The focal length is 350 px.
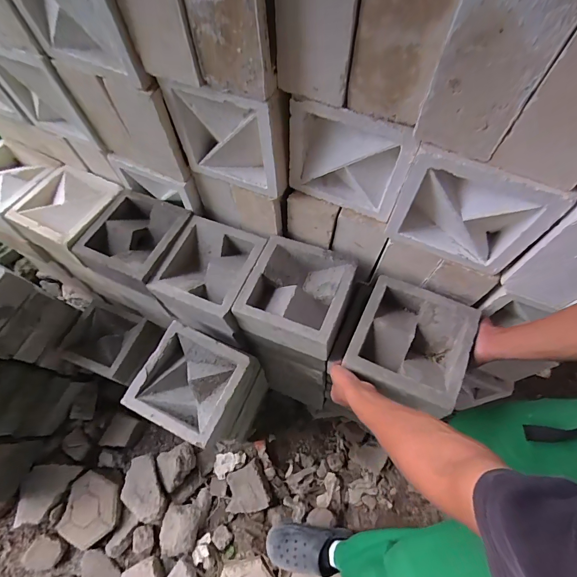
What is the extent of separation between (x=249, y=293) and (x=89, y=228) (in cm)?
40.1

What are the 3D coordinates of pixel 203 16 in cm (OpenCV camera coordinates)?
(-10.5, -33.4, 43.4)

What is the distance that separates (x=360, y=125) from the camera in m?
0.51

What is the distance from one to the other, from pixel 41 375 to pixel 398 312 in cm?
107.9

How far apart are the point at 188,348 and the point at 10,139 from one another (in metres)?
0.70

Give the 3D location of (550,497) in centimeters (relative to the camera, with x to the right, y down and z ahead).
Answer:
(17.0, 13.6, 22.6)

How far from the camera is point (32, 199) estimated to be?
0.86 metres

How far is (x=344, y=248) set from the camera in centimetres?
72.8

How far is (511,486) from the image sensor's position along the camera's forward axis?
24.1 centimetres

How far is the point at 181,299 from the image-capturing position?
0.73m

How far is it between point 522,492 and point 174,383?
68.1 cm

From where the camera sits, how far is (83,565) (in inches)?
42.58

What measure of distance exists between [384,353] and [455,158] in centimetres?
35.5

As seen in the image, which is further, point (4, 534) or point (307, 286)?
point (4, 534)

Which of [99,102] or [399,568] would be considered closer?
[99,102]

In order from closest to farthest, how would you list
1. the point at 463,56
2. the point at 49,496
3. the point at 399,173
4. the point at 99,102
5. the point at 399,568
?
the point at 463,56 → the point at 399,173 → the point at 99,102 → the point at 399,568 → the point at 49,496

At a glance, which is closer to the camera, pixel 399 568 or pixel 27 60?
pixel 27 60

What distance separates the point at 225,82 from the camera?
499 millimetres

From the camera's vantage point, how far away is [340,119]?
20.43 inches

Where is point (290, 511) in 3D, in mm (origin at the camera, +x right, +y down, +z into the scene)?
(7, 728, 1139)

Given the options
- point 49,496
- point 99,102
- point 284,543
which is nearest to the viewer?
point 99,102

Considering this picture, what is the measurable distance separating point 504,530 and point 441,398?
388 mm

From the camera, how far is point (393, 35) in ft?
1.31
